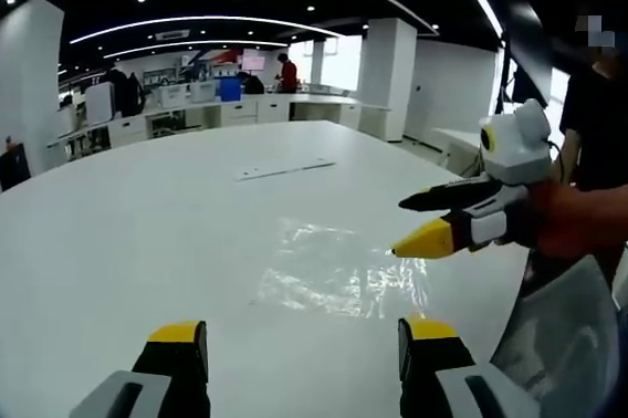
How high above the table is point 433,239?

13.8 cm.

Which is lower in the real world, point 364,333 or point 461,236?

Point 364,333.

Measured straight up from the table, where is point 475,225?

15.8 cm.

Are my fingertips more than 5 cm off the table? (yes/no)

Yes.

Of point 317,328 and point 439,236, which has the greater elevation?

Point 439,236.

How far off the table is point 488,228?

16.1 cm.

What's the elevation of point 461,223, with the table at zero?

15.7 cm.

